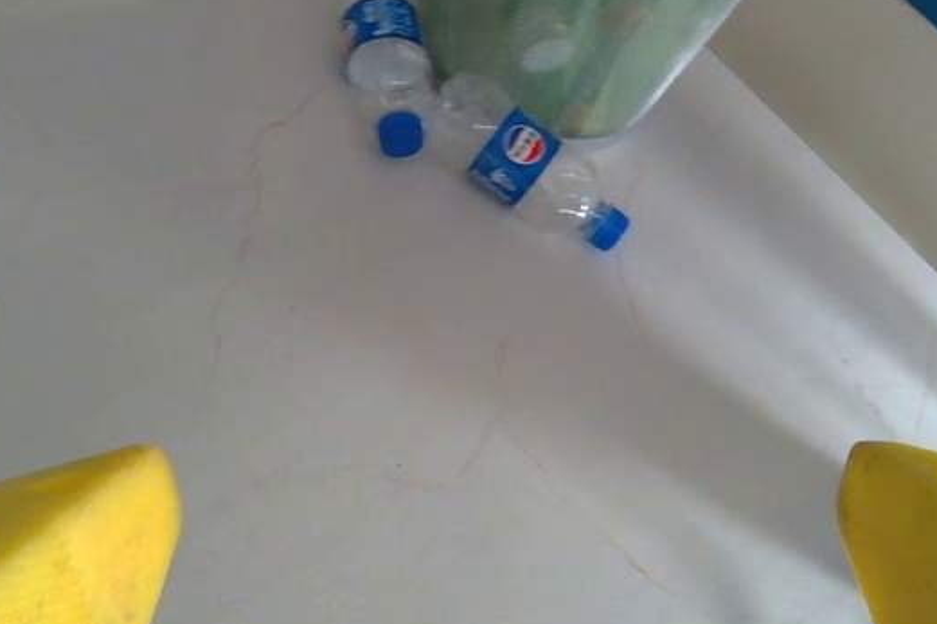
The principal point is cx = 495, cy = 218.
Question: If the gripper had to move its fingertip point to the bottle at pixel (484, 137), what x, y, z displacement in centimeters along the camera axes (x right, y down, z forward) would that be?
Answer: (-0.9, -8.8, 37.1)

